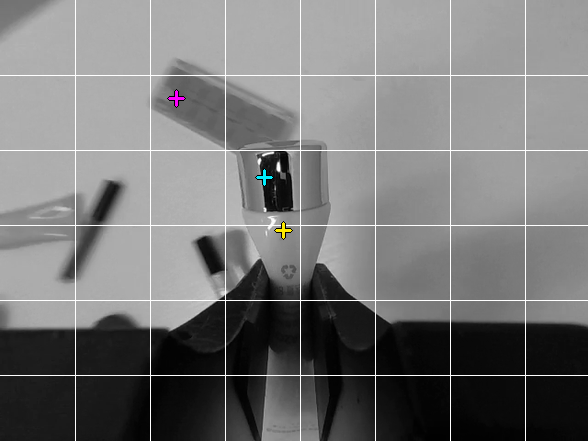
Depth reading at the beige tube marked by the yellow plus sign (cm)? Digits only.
11.8
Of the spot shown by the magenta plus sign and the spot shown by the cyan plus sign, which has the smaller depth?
spot shown by the cyan plus sign
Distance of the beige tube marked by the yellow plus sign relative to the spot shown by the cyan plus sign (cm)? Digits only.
1.8
